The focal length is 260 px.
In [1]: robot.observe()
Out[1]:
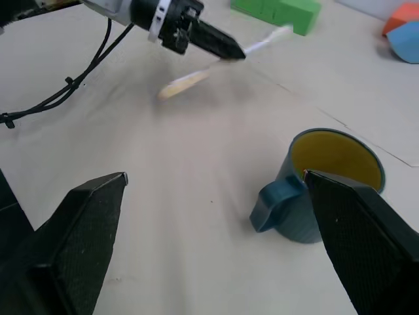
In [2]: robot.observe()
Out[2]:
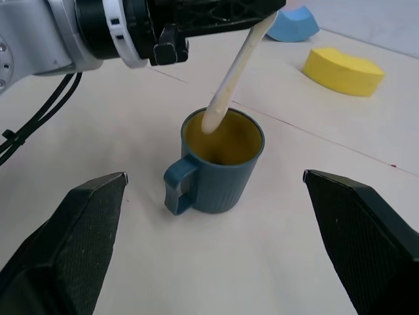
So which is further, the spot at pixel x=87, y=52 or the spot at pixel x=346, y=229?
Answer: spot at pixel x=87, y=52
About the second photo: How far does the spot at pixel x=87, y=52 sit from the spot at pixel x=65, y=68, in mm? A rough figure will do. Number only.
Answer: 19
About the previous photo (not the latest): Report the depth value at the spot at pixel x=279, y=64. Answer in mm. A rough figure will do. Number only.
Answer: 472
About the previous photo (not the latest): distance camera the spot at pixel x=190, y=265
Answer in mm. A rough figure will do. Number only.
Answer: 245
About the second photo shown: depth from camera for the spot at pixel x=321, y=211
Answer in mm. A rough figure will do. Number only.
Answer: 90
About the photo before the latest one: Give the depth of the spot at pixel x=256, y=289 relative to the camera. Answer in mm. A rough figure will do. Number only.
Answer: 230
